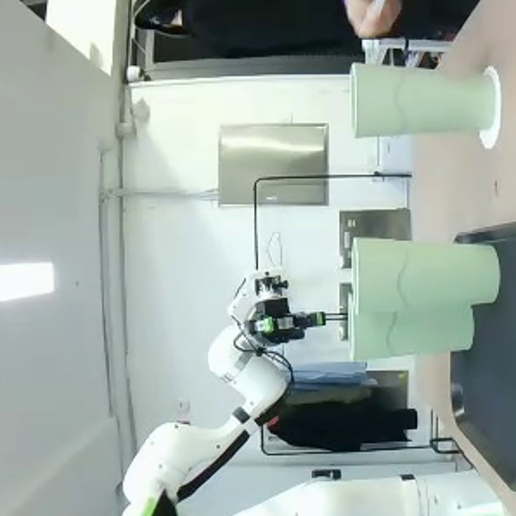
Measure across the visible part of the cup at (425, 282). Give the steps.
True size ≈ 6.9 cm
Edges: (425, 243), (425, 307)
Apparent size = 307 - 243 = 64 px
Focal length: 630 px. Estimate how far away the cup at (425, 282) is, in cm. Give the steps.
Distance from the camera = focal length × true size / apparent size = 630 × 6.9 / 64 = 67.9 cm
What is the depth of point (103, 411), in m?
4.122
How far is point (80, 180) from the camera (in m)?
3.651
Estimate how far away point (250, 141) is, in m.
4.246
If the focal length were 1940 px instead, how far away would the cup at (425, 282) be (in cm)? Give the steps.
Distance from the camera = focal length × true size / apparent size = 1940 × 6.9 / 64 = 209.2 cm
